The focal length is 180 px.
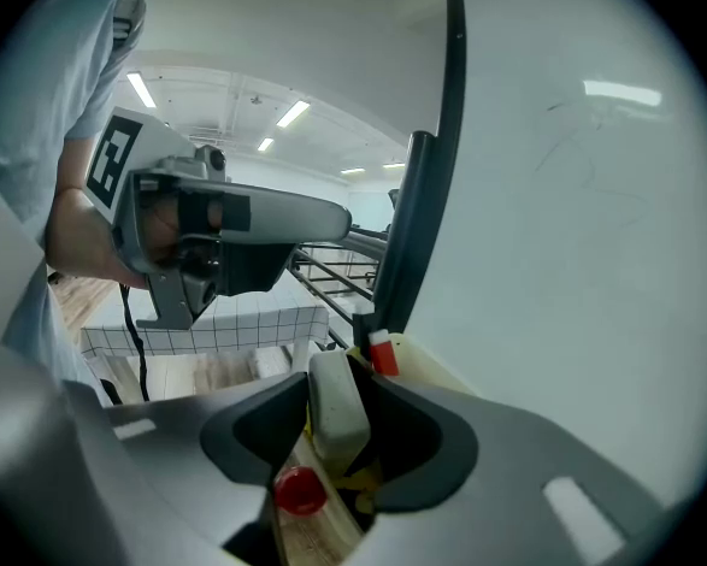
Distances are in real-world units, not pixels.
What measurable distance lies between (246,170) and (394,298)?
608.1 centimetres

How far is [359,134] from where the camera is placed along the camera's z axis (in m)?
3.52

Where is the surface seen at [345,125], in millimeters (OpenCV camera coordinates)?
(-152, -3413, 3252)

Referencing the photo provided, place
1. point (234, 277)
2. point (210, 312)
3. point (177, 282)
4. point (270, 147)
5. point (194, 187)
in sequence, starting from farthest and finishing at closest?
point (270, 147), point (210, 312), point (234, 277), point (177, 282), point (194, 187)

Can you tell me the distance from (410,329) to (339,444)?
0.11 meters

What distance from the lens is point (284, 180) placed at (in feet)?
15.76

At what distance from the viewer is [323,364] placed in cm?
9.8

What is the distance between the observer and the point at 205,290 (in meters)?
0.12

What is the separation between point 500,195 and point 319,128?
4.88 metres

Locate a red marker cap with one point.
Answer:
(301, 490)

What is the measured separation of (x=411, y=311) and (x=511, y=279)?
0.274 ft

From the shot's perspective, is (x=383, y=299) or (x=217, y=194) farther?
(x=383, y=299)

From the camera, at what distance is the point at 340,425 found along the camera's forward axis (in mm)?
72

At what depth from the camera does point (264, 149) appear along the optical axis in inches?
159.62

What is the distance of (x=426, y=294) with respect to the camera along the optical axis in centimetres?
14.4

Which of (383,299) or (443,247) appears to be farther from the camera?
(383,299)

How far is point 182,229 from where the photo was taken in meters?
0.09

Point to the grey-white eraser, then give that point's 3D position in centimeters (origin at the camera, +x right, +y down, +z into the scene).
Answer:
(336, 408), at (-0.8, 6.2, 7.8)

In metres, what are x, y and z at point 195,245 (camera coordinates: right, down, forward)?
(-0.119, -0.030, 0.110)
